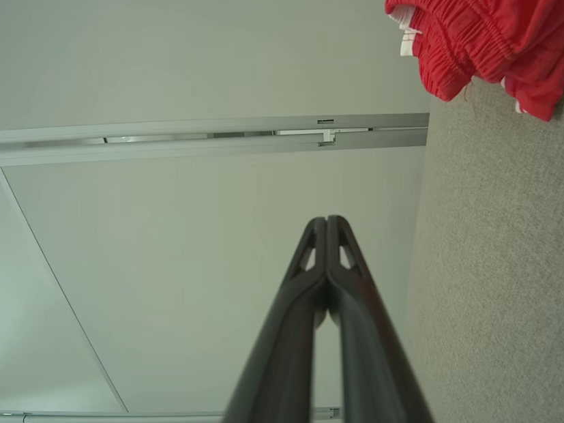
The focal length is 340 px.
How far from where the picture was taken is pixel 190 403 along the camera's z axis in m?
1.07

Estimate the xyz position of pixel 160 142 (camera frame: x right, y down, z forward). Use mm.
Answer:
(-246, -142, 704)

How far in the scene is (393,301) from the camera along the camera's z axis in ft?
2.80

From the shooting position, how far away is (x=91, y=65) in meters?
0.64

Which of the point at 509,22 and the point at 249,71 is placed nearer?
the point at 509,22

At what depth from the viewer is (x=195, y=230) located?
2.621 ft

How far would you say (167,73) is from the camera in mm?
636

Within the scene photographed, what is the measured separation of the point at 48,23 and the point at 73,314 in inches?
27.85

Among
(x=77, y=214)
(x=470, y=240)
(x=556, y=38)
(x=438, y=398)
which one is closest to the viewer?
(x=556, y=38)

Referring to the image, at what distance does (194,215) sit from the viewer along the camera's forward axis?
780 mm

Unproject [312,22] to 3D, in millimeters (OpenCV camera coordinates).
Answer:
(54, -338, 580)

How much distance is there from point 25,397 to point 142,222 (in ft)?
2.67

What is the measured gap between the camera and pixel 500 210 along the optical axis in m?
0.21

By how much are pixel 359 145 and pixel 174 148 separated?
379 millimetres

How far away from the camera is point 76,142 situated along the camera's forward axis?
0.72 metres

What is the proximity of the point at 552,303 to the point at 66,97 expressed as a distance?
2.622 ft

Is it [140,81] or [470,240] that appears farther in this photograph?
[140,81]

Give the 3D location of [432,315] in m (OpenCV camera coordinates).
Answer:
(0.165, 0.114, 0.354)

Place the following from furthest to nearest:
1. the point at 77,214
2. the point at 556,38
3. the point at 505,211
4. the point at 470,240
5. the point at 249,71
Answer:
the point at 77,214, the point at 249,71, the point at 470,240, the point at 505,211, the point at 556,38

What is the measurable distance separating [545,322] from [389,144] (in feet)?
1.80

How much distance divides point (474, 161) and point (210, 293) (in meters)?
0.76

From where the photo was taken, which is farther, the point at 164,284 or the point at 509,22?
the point at 164,284

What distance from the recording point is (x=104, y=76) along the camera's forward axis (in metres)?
0.65
